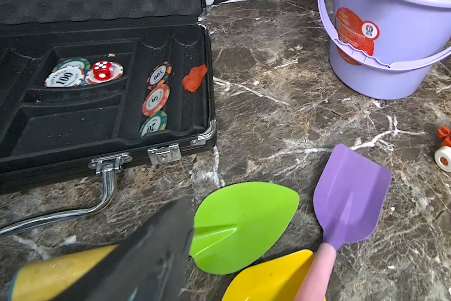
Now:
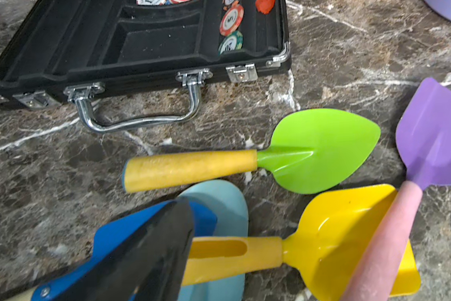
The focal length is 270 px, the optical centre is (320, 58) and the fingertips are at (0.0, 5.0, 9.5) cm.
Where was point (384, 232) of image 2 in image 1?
[302, 297]
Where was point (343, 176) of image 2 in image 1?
[264, 248]
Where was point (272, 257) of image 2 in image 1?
out of view
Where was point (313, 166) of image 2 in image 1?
[235, 243]
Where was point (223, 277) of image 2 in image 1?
out of view
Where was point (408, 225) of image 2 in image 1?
[324, 286]
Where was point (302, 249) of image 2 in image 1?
out of view
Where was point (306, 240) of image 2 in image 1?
out of view
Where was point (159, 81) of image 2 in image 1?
[66, 171]
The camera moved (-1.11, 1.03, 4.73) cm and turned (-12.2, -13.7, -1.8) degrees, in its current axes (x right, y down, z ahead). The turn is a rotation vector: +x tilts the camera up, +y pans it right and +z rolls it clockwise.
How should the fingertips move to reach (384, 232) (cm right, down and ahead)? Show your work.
Same point in image 1: (302, 297)
Lens distortion: small
Corrected for the turn = (302, 297) rotated by (12.2, 13.7, 1.8) degrees = (359, 211)
Shift in x = 359 − 384 = -25 px
Pixels from centre = 359 − 320 = 39 px
Depth = (focal length × move right − pixels from centre × move ahead) / shift = (270 × (-1.11) − 39 × 4.73) / (-25) = (-299.7 − 184.47) / (-25) = -484.17 / (-25) = 19.4 cm
Right of the camera ≈ 4.7 cm
Down from the camera ≈ 11.7 cm
Offset = (right, down, depth) − fingertips = (4.7, 11.7, 19.4) − (0.0, 5.0, 9.5) = (4.7, 6.7, 9.9) cm
Is that point where the fingertips would close? no
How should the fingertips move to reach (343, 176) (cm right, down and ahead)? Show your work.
Same point in image 1: (264, 248)
Lens distortion: small
Corrected for the turn = (264, 248) rotated by (12.2, 13.7, 1.8) degrees = (328, 169)
Shift in x = 328 − 343 = -15 px
Pixels from centre = 328 − 320 = 8 px
Depth = (focal length × move right − pixels from centre × move ahead) / shift = (270 × (-1.11) − 8 × 4.73) / (-15) = (-299.7 − 37.84) / (-15) = -337.54 / (-15) = 22.5 cm
Right of the camera ≈ 1.9 cm
Down from the camera ≈ 9.2 cm
Offset = (right, down, depth) − fingertips = (1.9, 9.2, 22.5) − (0.0, 5.0, 9.5) = (1.9, 4.2, 13.0) cm
Is that point where the fingertips would close? no
